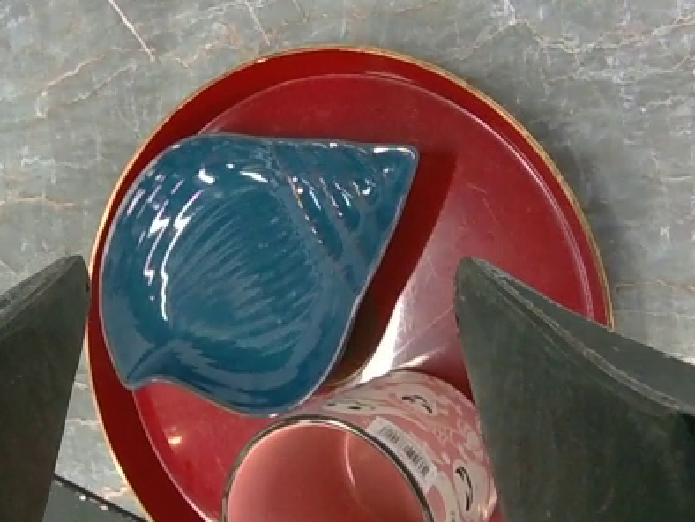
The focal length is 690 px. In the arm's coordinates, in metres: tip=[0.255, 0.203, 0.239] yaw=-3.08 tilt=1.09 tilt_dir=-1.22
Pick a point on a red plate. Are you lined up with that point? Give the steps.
Red plate: pixel (491, 200)
Going straight down, the gripper lands at: (493, 276)
Offset right in the picture ~ 0.001 m
Offset up in the picture ~ 0.038 m
Picture right, in the arm's axes = (cos(yaw), sin(yaw)) = (cos(-3.08), sin(-3.08)) = (-0.998, -0.062)
Picture up, in the arm's axes = (-sin(yaw), cos(yaw)) = (0.062, -0.998)
Move = offset right * picture right + offset up * picture up = 0.001 * (-0.998, -0.062) + 0.038 * (0.062, -0.998) = (0.001, -0.038) m
Target = tip + move = (0.255, 0.203) + (0.001, -0.038) = (0.256, 0.165) m
Length of the move = sqrt(0.001**2 + (-0.038)**2) = 0.038 m
Lined up (within 0.02 m)? 0.038 >= 0.02, so no
